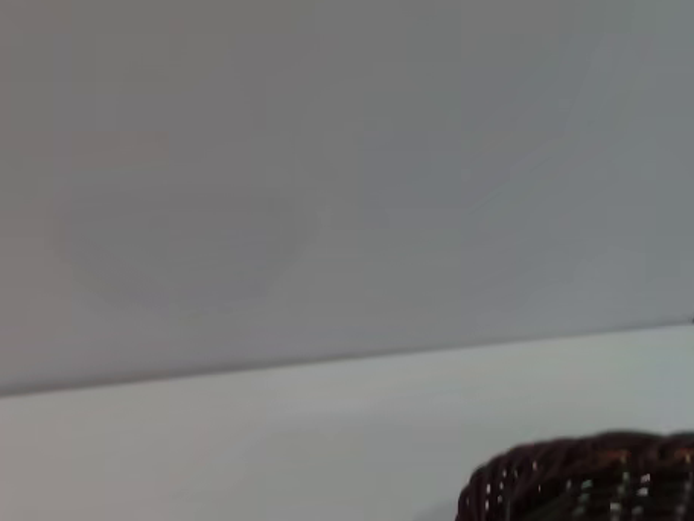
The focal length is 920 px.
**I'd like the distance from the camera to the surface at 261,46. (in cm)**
38.6cm from the camera.

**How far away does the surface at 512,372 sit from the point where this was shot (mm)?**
About 512mm from the camera.

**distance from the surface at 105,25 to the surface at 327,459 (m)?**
I get 0.227m.

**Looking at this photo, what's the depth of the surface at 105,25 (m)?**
0.367m from the camera.

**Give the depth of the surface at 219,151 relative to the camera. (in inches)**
The depth is 16.2in.

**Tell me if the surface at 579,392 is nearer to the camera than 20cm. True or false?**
false

